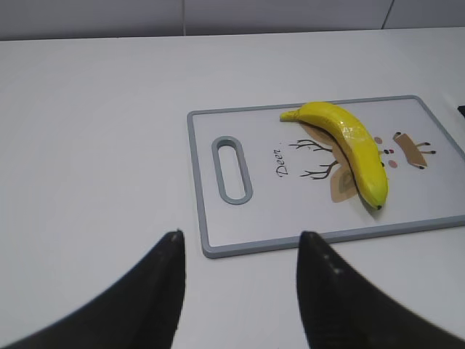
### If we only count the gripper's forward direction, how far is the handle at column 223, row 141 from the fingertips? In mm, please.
Along the tool axis, the handle at column 223, row 141 sits beyond the tool tip by 355 mm.

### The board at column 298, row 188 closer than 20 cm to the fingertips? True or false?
false

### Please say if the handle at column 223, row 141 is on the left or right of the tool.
To bring the tool in line with the handle at column 223, row 141, nudge it left.

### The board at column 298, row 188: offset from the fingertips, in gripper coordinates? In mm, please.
Measured from the fingertips in gripper coordinates, the board at column 298, row 188 lies 73 mm right, 104 mm down and 289 mm forward.

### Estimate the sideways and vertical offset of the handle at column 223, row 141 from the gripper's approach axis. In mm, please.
To center the handle at column 223, row 141 on the tool axis, the gripper moves 19 mm left and 65 mm down.

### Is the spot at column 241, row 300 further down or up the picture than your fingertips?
The spot at column 241, row 300 is further down in the picture.

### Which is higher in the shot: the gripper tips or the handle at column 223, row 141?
In the shot, the handle at column 223, row 141 appears higher than the gripper tips.

